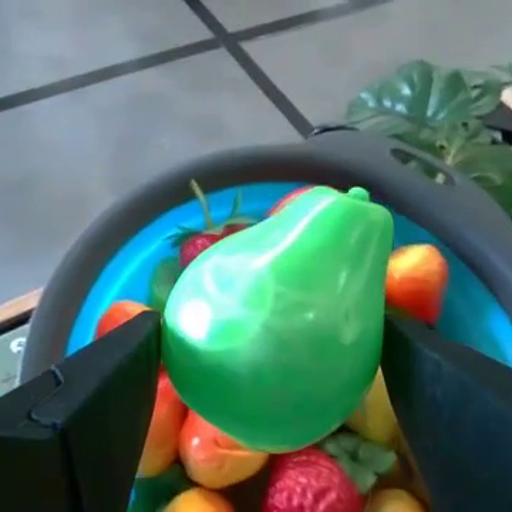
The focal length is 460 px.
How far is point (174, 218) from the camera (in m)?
0.203
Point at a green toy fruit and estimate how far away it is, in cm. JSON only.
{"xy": [275, 310], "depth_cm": 8.6}
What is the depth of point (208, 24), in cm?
209.0
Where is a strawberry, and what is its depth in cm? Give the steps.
Position in the image: (310, 485)
Edge pixels: (270, 479), (350, 479)
Size in the image = 350 - 270 = 80 px
Real size: about 2.5 cm
Distance = focal length * real size / size in the image = 460 * 2.5 / 80 = 14.4 cm
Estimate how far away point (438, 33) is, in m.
2.246
